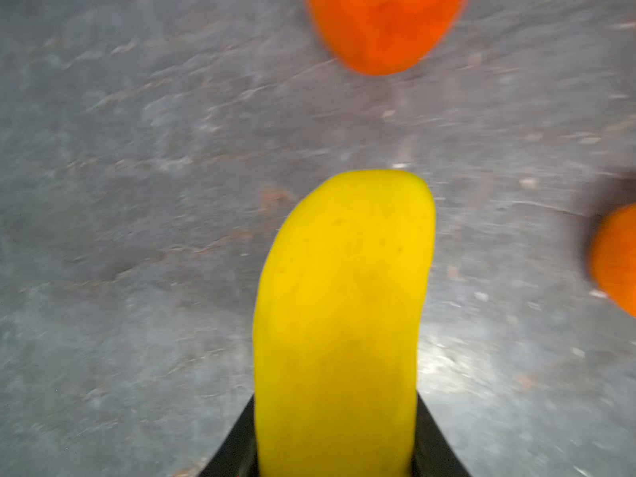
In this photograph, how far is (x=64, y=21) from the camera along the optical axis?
149mm

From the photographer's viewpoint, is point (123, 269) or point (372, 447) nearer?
point (372, 447)

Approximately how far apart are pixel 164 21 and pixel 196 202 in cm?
9.4

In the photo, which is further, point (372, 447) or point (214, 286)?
point (214, 286)

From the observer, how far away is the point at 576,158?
0.148m

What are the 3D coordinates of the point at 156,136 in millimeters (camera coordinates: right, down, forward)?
(-89, -53, 152)

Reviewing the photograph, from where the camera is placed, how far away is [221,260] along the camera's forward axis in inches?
6.14

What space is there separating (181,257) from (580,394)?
0.251 metres

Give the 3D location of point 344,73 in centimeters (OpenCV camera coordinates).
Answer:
(1.5, -8.7, 14.7)

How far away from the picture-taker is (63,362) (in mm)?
162

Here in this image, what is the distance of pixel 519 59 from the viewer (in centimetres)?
14.5

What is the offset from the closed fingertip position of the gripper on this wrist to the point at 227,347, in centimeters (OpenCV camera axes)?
(-5.6, 1.0, 6.4)

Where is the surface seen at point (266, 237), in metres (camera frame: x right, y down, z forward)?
(-0.029, -0.001, 0.155)

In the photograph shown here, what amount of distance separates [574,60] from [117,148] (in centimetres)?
26.5

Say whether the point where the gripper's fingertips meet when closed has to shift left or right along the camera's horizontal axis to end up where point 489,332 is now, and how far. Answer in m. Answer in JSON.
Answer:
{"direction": "right", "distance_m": 0.098}

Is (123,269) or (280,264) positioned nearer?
(280,264)

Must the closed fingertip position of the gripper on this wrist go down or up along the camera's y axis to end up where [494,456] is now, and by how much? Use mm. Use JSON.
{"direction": "down", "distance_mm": 76}

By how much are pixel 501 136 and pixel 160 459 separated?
0.265 m

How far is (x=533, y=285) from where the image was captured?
0.153 meters

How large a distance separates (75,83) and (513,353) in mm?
288

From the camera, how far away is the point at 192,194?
0.505ft

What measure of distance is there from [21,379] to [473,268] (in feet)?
0.875

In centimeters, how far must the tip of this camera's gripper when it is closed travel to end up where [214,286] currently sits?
9.1

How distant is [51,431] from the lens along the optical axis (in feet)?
0.541

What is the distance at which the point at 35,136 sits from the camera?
0.154 metres
